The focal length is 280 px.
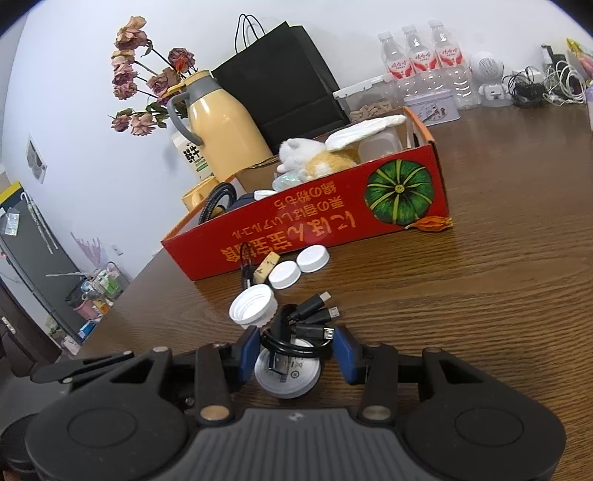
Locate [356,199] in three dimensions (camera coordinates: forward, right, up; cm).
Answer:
(22.3, 5.0, 5.7)

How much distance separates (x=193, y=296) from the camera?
1.077ft

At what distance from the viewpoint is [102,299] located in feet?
5.196

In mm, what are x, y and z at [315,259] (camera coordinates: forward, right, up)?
(246, 16, 7)

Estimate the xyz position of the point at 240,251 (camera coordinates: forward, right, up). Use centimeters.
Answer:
(29.2, -6.1, 1.7)

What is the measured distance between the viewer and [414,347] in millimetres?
144

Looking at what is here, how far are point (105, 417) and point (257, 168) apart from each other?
0.477 m

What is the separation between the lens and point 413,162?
0.188m

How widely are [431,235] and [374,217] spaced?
5.3cm

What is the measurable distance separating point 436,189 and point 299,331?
15.5 cm

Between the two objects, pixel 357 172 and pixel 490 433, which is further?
pixel 357 172

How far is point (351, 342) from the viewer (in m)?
0.106

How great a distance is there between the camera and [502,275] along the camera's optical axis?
0.144m

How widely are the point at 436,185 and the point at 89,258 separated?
8.034ft

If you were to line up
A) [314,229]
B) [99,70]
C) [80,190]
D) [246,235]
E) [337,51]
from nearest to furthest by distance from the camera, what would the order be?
[314,229] < [246,235] < [337,51] < [99,70] < [80,190]

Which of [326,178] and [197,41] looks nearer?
[326,178]

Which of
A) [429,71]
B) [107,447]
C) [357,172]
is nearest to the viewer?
[107,447]

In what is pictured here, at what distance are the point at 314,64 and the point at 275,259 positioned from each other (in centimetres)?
47.8

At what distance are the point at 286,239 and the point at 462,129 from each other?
1.250ft

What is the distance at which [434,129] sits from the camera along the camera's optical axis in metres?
0.423

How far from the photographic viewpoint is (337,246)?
0.860 ft

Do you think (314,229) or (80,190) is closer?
(314,229)

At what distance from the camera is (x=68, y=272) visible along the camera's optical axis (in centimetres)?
202.2
